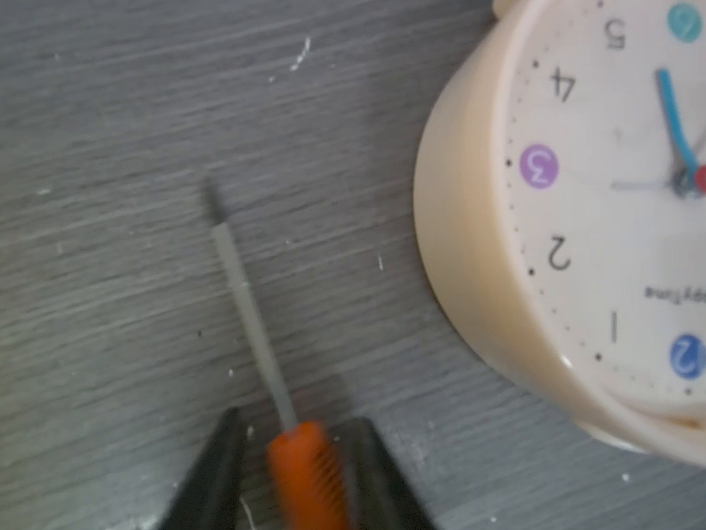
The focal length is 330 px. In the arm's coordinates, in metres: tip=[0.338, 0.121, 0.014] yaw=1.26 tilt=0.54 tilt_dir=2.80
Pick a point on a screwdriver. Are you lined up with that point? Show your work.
Screwdriver: at (308, 468)
Going straight down, the gripper lands at: (304, 431)
Gap right in the image ≈ 0.001 m
Gap up in the image ≈ -0.006 m
Image right, in the arm's axes = (cos(yaw), sin(yaw)) = (cos(1.26), sin(1.26)) = (0.306, 0.952)
Image up, in the arm's axes = (-sin(yaw), cos(yaw)) = (-0.952, 0.306)
Move = gap right · image right + gap up · image up = 0.001 · (0.306, 0.952) + (-0.006) · (-0.952, 0.306) = (0.006, -0.001) m
Target = tip + move = (0.338, 0.121) + (0.006, -0.001) = (0.344, 0.120) m
Length of the move = √(0.006² + (-0.001)²) = 0.006 m
Lined up (within 0.02 m)? 0.006 < 0.02, so yes
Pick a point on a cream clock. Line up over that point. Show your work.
Cream clock: at (615, 206)
Going straight down, the gripper lands at: (304, 431)
Gap right in the image ≈ 0.076 m
Gap up in the image ≈ 0.058 m
Image right, in the arm's axes = (cos(yaw), sin(yaw)) = (cos(1.26), sin(1.26)) = (0.306, 0.952)
Image up, in the arm's axes = (-sin(yaw), cos(yaw)) = (-0.952, 0.306)
Move = gap right · image right + gap up · image up = 0.076 · (0.306, 0.952) + 0.058 · (-0.952, 0.306) = (-0.032, 0.090) m
Target = tip + move = (0.338, 0.121) + (-0.032, 0.090) = (0.306, 0.211) m
Length of the move = √((-0.032)² + 0.090²) = 0.096 m
Already lined up (within 0.02 m)? 0.096 ≥ 0.02, so no
